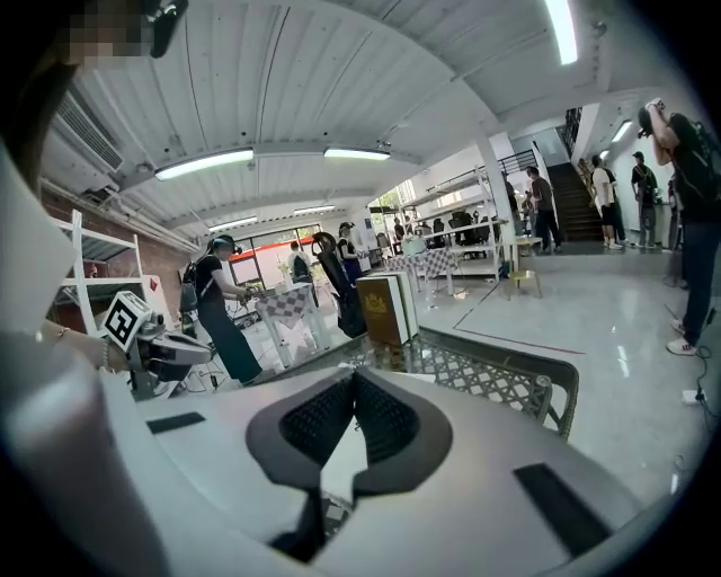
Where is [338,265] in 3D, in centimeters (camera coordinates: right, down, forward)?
(-12.2, -11.6, 106.9)

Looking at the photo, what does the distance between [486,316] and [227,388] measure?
302.2 centimetres

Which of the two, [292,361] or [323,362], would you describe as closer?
[323,362]

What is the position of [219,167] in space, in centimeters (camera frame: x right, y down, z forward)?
(-215.6, -181.3, 188.2)

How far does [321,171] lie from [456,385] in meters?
3.97

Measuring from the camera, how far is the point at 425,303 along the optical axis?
8.470 ft

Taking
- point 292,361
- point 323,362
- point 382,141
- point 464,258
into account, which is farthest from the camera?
point 464,258

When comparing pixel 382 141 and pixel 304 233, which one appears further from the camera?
pixel 304 233

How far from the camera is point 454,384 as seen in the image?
12.19 inches

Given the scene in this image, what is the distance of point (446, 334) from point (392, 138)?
3.38 metres

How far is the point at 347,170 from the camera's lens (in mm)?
3378

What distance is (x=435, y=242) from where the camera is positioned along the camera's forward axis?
4198 millimetres

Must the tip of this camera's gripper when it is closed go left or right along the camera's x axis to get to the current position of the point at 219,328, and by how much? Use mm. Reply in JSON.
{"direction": "left", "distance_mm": 1225}

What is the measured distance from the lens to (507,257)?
8.202 feet

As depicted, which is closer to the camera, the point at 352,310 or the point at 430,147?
the point at 352,310

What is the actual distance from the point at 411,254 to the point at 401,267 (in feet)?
0.91

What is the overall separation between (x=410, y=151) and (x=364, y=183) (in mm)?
1552

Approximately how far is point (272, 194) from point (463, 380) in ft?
14.83

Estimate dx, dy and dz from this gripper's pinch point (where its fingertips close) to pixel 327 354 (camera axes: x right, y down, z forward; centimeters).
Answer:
(-9.9, 19.4, 45.6)

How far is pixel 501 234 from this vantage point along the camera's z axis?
242.5cm

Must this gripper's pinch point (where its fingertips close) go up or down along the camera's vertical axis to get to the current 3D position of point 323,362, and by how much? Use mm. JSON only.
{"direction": "down", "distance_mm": 206}

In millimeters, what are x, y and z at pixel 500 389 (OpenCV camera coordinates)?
(287, 212, 247)

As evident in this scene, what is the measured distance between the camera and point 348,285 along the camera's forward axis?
1124mm

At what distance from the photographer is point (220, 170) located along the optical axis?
1.97 m

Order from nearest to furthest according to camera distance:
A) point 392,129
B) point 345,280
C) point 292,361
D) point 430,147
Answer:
point 345,280
point 292,361
point 392,129
point 430,147

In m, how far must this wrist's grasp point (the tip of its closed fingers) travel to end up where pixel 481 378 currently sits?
0.37

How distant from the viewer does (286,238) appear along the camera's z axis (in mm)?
4520
